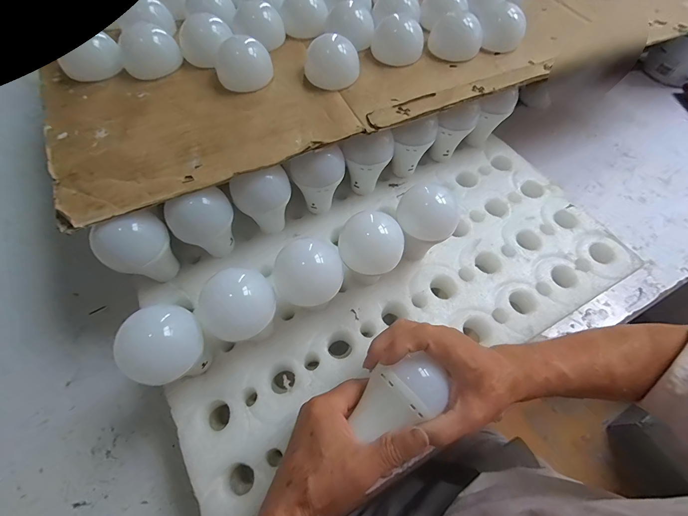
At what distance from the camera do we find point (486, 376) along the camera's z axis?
0.880ft

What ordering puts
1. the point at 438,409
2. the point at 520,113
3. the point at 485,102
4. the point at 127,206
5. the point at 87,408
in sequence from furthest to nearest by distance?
1. the point at 520,113
2. the point at 485,102
3. the point at 87,408
4. the point at 127,206
5. the point at 438,409

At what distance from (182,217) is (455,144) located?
376 mm

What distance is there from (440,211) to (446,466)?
33.8 cm

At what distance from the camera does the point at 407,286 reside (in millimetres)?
392

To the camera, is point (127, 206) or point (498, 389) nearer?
point (498, 389)

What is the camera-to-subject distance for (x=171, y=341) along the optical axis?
274 millimetres

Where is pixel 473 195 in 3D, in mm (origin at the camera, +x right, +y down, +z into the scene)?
(185, -88, 465)

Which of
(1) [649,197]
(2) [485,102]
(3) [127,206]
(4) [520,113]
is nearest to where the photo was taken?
(3) [127,206]

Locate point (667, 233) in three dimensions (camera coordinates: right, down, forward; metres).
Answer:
(0.531, -0.040, 0.536)

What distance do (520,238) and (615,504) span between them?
0.285 metres

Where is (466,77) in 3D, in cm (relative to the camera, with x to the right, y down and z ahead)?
(15.6, -23.0, 41.7)

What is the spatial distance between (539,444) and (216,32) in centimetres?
138.0

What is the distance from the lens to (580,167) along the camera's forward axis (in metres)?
0.609

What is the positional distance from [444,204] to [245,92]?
263mm

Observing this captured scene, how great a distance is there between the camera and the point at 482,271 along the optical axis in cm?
40.6

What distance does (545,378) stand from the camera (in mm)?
293

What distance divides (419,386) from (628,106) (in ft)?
2.670

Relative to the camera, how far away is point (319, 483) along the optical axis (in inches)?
8.81

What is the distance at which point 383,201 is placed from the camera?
45.7 cm

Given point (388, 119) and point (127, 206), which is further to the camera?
point (388, 119)

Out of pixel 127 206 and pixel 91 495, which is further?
pixel 91 495

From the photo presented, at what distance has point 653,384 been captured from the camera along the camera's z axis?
291mm
